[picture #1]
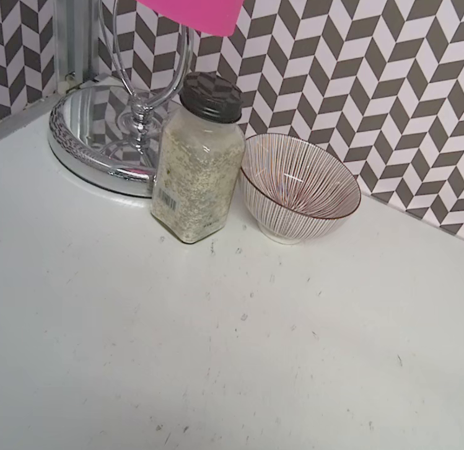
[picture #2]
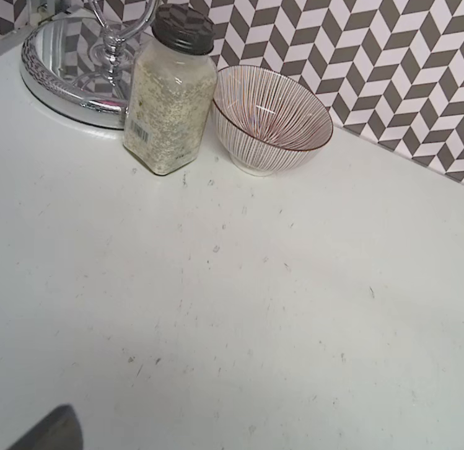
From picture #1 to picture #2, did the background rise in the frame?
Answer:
Yes.
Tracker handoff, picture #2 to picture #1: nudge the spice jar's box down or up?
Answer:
Down.
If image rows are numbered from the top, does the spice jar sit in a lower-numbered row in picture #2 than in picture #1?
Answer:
Yes.
